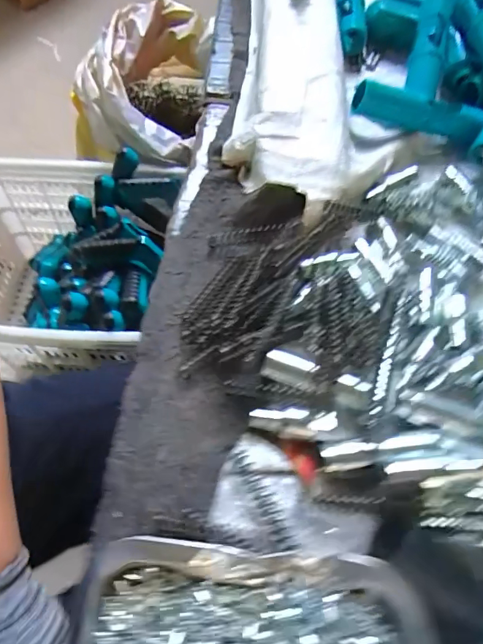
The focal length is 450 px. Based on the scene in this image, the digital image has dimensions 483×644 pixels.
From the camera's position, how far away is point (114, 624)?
224 mm

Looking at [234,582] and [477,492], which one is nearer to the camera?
[234,582]

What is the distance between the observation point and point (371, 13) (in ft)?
1.678

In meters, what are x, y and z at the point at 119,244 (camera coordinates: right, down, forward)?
(-0.201, -0.125, 0.711)

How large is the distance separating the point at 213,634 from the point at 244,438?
0.366 feet

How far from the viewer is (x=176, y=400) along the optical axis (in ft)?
1.008

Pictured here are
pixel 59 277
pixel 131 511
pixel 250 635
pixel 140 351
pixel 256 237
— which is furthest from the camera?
pixel 59 277

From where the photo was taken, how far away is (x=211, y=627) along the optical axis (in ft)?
0.750

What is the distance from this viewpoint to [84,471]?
410 mm

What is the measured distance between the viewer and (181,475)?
28.4 centimetres

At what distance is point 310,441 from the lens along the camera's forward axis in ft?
0.954

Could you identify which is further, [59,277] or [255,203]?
[59,277]

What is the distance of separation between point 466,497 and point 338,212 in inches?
8.55

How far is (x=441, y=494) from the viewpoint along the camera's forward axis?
0.904ft

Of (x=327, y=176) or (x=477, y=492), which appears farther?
(x=327, y=176)

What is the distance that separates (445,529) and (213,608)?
5.56 inches

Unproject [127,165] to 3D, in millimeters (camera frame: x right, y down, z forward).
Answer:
(-205, -275, 780)

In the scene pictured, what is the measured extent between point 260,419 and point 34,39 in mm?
1866

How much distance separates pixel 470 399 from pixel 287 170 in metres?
0.214

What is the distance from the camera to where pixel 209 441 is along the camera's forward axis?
0.296 m

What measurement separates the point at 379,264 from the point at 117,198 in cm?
59.3

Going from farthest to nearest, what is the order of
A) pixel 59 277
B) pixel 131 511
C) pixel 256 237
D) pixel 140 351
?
1. pixel 59 277
2. pixel 256 237
3. pixel 140 351
4. pixel 131 511

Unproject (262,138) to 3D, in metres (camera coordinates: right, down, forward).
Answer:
(0.015, -0.154, 0.388)
